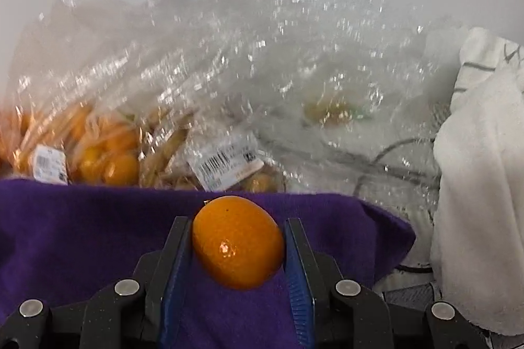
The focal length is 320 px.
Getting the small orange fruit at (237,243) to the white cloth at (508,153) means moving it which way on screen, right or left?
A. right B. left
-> A. right
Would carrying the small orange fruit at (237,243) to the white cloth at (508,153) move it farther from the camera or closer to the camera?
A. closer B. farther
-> B. farther
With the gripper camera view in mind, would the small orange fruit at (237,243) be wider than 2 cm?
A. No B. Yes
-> B. Yes
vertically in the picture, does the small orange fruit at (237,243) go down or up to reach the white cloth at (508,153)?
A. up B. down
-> A. up
